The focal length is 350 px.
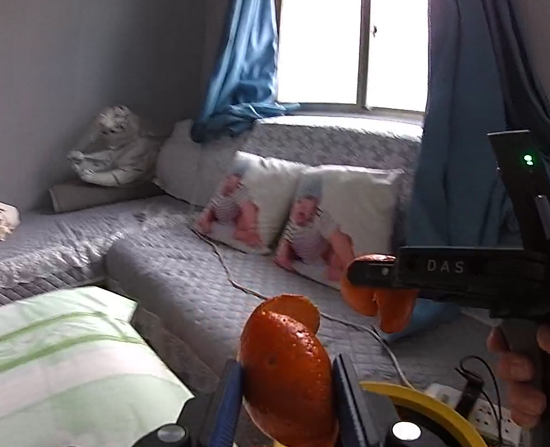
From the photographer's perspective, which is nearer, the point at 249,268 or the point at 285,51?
the point at 249,268

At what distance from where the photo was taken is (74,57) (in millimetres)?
1808

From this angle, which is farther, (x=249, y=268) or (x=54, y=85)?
(x=54, y=85)

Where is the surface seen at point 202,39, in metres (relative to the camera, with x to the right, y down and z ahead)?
(-0.566, -1.467, 2.398)

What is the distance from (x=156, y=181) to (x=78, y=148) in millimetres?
574

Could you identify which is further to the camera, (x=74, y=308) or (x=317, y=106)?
(x=317, y=106)

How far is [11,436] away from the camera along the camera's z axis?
0.823 feet

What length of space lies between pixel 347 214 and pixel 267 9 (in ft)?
5.225

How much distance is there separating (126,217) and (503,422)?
170.0cm

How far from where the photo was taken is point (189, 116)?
8.138ft

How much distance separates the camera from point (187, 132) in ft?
6.826

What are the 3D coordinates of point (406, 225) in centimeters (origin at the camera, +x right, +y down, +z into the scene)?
(37.3, -0.3, 93.6)

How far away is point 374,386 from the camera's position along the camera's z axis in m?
0.419

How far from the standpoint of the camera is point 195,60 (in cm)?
241.2

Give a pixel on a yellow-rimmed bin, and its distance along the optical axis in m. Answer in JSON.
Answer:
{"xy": [428, 403], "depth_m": 0.392}

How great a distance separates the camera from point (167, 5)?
2.131 meters

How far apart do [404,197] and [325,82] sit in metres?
1.142

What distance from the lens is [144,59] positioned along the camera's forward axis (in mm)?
2149

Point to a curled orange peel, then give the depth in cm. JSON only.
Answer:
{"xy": [286, 383], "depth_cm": 10.1}
